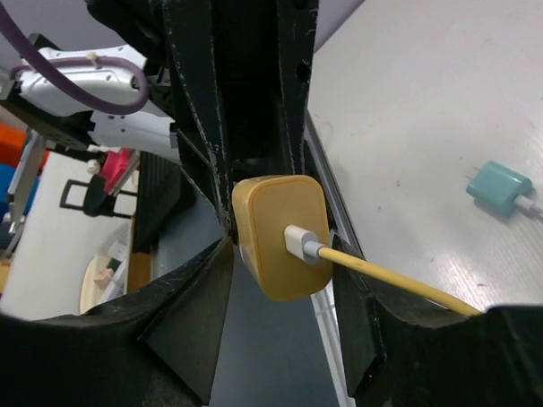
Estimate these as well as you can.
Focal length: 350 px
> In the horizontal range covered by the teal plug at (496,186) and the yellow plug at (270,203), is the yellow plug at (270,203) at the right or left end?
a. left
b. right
a
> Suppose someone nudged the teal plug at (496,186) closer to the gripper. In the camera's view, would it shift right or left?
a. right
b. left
b
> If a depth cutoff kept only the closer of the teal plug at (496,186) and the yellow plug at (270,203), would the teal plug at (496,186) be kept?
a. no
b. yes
a
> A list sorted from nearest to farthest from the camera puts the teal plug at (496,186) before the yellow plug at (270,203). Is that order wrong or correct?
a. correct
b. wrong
b
